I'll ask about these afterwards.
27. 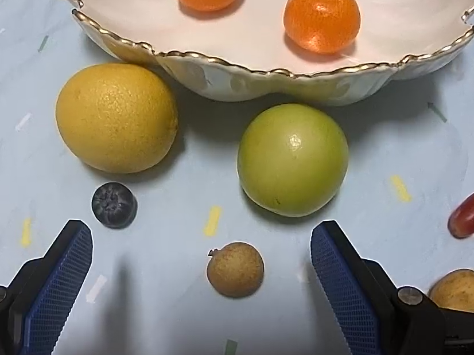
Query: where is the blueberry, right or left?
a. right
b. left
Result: b.
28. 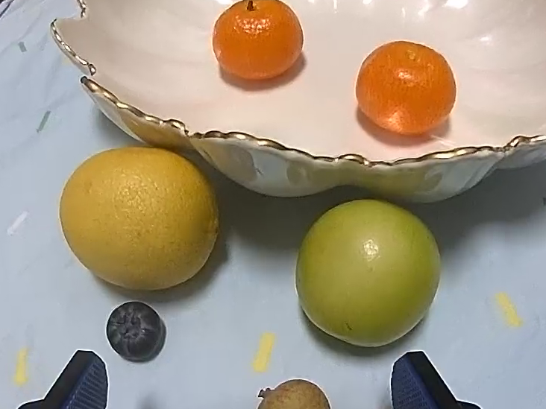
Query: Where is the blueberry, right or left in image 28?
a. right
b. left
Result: b.
